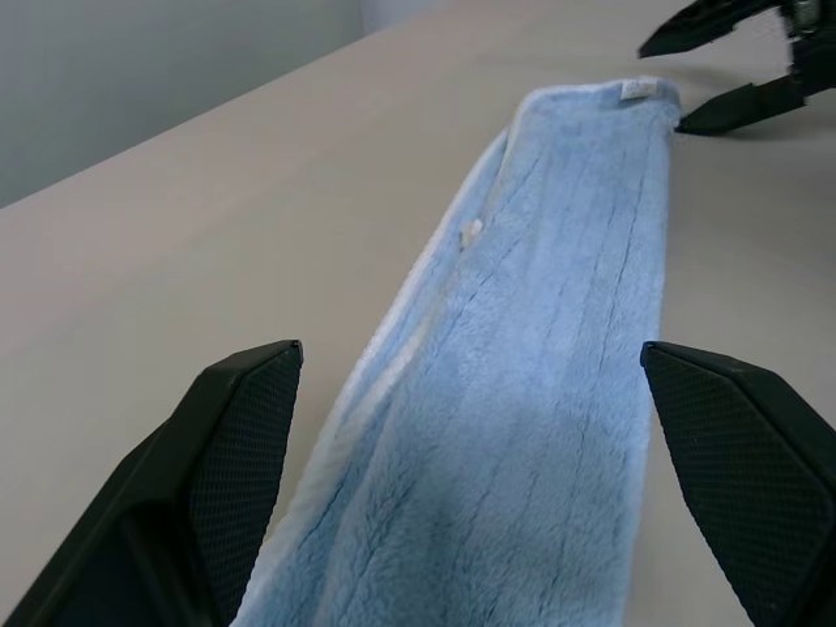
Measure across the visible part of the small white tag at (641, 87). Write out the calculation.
Physical size ~ 2.2 cm
Endpoints: (622, 90), (656, 86)
Apparent size = sqrt((656 - 622)**2 + (90 - 86)**2) = 34 px
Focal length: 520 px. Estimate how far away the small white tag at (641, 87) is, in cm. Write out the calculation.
Distance from the camera = focal length * physical size / apparent size = 520 * 2.2 / 34 = 33.6 cm
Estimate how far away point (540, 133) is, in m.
0.293
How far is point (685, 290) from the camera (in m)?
0.207
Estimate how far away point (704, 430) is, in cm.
8.1
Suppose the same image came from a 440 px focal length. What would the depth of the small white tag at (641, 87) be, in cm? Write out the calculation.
Distance from the camera = focal length * physical size / apparent size = 440 * 2.2 / 34 = 28.5 cm
